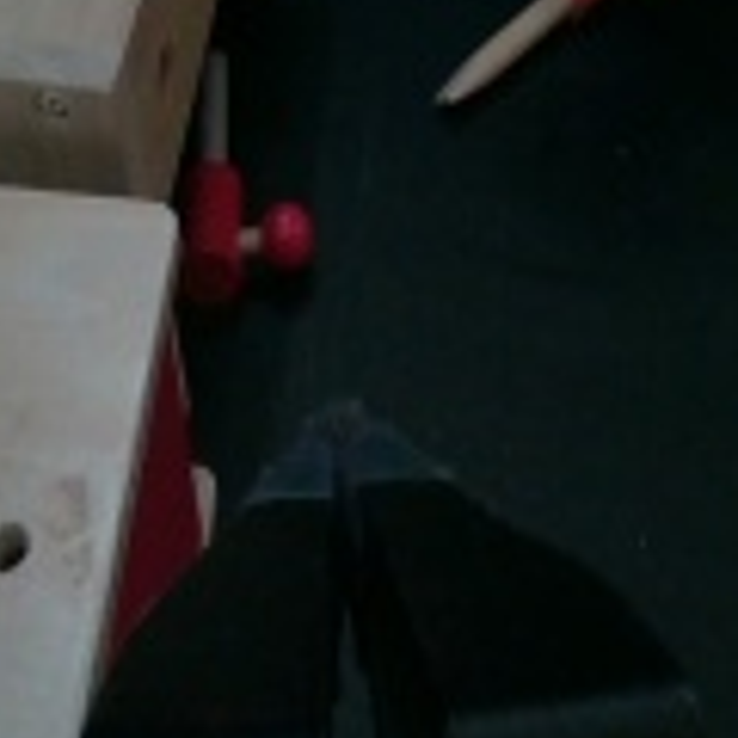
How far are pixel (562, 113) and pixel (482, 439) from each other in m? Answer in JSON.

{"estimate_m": 0.127}

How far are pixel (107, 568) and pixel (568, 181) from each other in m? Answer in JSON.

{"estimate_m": 0.251}

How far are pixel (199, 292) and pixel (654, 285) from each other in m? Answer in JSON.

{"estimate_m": 0.170}

